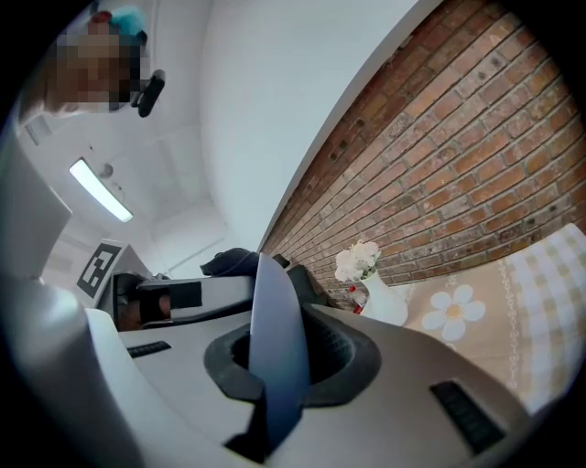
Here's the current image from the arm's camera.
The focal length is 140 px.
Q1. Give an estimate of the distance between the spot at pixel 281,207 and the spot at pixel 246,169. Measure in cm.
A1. That's roughly 41.1 centimeters.

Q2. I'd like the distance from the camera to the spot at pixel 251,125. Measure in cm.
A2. I'd say 68.8 centimeters.

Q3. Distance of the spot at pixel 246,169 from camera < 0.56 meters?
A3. no

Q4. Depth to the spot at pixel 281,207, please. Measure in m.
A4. The camera is 1.010 meters from the spot at pixel 281,207.

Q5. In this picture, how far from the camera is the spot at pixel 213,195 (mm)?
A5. Roughly 2518 millimeters.

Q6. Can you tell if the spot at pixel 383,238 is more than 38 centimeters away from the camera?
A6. yes

